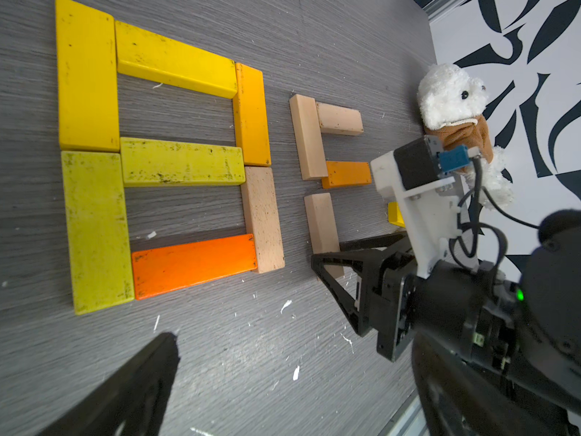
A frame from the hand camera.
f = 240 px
am I lined up on the long tan block at (306, 135) to within 1 inch
(yes/no) No.
Along the tool's pointing axis, how far past the tip is the long tan block at (306, 135) in inches? Tell me briefly. 8.5 inches more.
